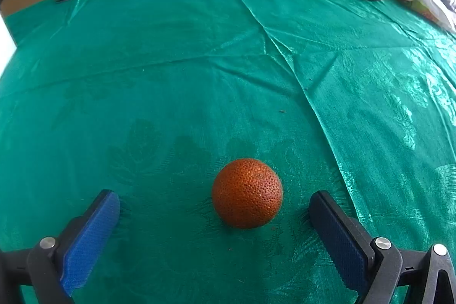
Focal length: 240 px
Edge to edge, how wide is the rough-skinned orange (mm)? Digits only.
30

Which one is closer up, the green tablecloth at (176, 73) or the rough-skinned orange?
rough-skinned orange

